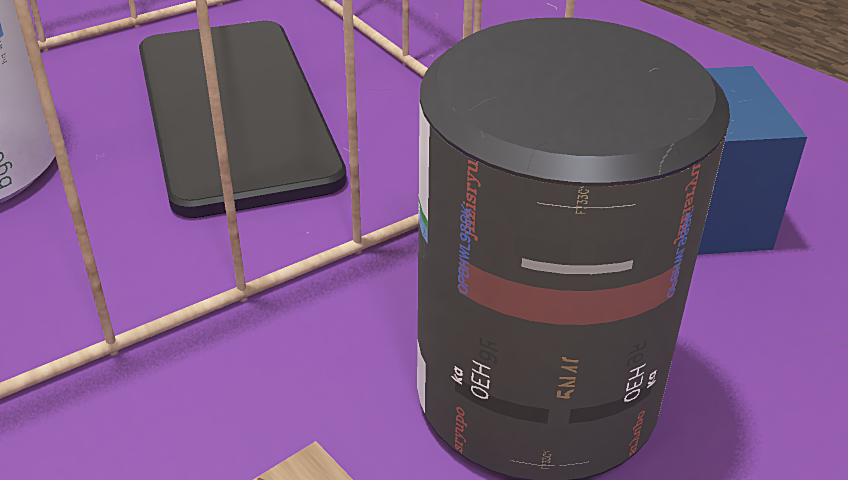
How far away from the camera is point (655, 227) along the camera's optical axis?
0.220 meters

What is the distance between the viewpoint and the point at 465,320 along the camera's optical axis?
0.808 feet

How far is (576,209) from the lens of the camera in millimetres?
212

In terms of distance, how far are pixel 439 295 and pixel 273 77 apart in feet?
0.712

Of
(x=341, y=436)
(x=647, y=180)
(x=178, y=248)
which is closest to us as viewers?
(x=647, y=180)

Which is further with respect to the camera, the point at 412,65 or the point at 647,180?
the point at 412,65

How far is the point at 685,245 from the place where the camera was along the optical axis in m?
0.233

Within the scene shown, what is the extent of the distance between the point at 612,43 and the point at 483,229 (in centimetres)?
6.3

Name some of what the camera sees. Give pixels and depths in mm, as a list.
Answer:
- phone (256, 120): 409 mm

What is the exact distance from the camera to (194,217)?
36.9 centimetres

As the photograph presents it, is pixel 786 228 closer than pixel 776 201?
No

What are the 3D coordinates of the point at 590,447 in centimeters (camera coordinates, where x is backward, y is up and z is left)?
(-26.4, -5.6, -4.5)

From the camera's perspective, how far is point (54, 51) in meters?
0.471

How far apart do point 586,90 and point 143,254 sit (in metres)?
0.190

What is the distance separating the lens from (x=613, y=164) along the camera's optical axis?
0.208m

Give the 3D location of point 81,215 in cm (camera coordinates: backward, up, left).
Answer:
(-28.0, 0.7, 9.8)

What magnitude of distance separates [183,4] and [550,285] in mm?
340

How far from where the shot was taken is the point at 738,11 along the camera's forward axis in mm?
2473
